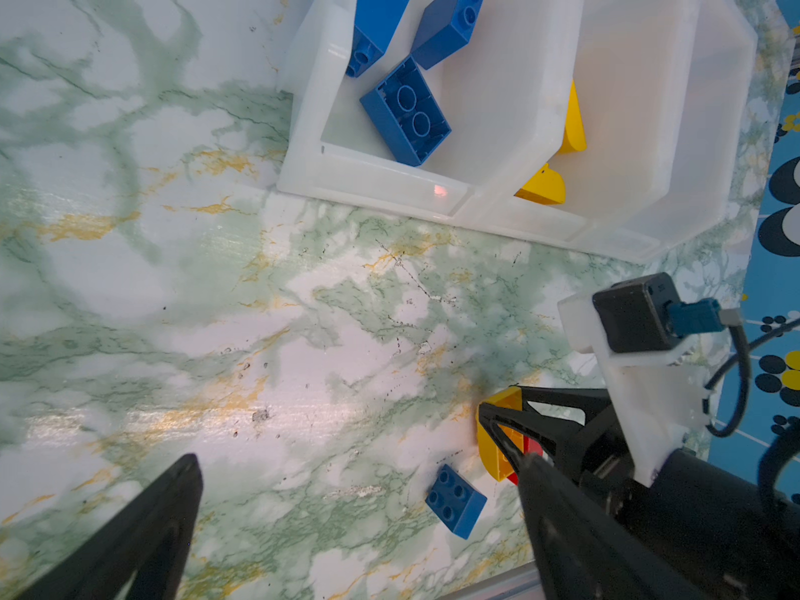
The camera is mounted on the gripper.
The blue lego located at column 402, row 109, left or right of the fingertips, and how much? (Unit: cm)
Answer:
Right by 2.8 centimetres
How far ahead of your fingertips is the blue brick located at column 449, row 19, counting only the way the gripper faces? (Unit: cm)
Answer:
~16.1 centimetres
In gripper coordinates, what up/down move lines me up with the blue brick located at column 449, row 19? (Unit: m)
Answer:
Up by 0.123 metres
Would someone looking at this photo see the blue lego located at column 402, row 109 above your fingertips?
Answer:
Yes
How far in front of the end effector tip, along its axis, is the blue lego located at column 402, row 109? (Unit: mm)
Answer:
~151 millimetres
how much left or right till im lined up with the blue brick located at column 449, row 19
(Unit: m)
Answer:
Right by 0.051 metres
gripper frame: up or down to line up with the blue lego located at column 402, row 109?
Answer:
Up
